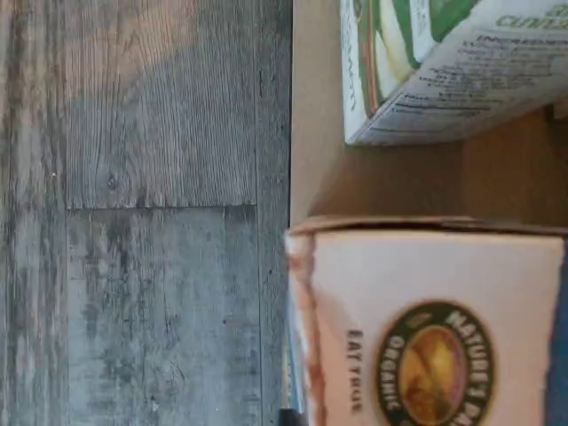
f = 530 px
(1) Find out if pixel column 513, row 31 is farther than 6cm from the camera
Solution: yes
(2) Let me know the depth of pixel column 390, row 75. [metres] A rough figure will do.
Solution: 0.17m
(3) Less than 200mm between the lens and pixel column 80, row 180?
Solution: no
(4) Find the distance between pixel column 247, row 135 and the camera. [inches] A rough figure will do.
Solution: 15in
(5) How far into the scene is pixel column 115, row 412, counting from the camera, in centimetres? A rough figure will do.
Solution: 37cm
